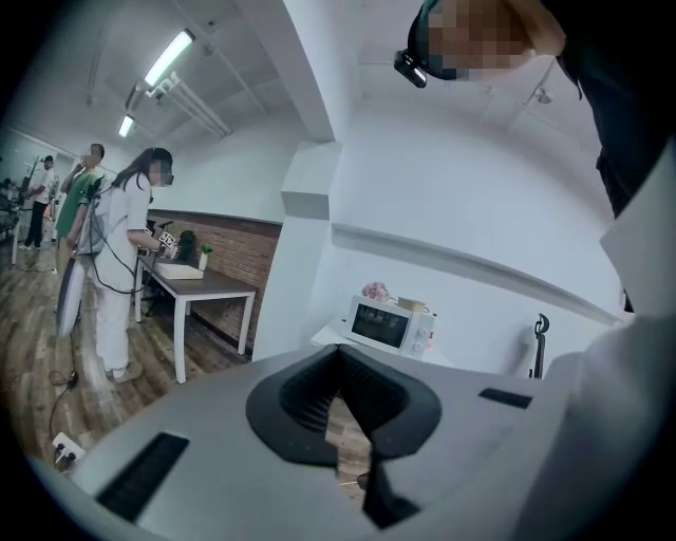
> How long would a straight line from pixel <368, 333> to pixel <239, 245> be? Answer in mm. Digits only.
1628
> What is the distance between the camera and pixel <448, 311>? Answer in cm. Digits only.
109.7
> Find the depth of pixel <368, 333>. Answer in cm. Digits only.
78.7
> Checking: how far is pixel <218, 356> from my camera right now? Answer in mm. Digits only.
1238
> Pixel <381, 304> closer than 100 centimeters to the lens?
Yes
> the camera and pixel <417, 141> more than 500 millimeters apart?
Yes
